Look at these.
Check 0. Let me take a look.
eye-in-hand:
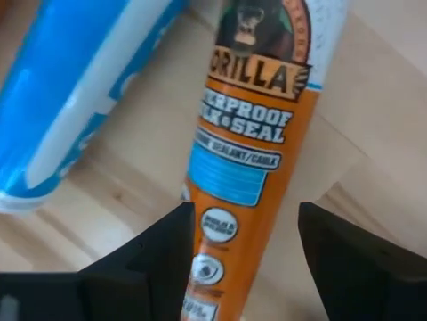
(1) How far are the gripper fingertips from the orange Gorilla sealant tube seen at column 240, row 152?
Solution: 0.023 m.
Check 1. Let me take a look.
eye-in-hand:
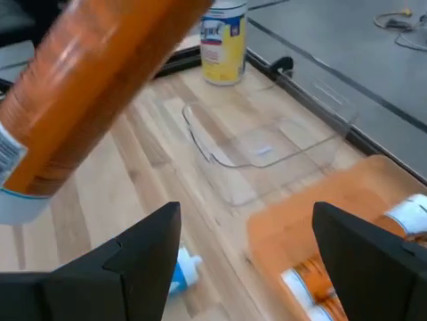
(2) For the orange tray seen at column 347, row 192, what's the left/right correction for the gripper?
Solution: Right: 0.195 m.
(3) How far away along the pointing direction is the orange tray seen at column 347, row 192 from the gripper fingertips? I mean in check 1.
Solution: 0.322 m.
